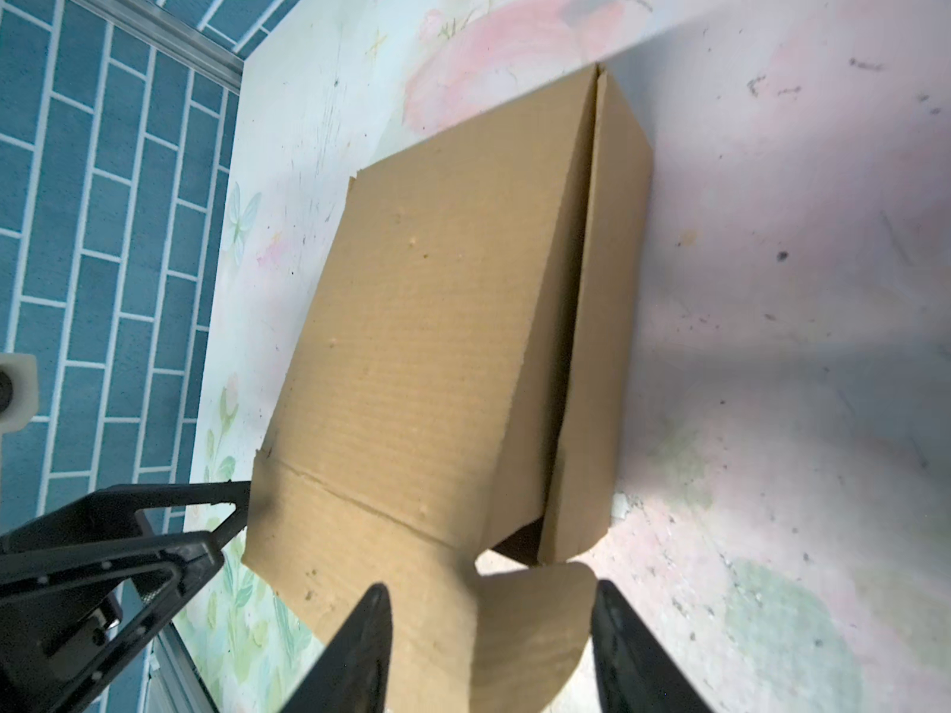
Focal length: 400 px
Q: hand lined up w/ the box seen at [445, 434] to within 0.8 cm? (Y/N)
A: N
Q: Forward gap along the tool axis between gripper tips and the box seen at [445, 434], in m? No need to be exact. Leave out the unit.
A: 0.04
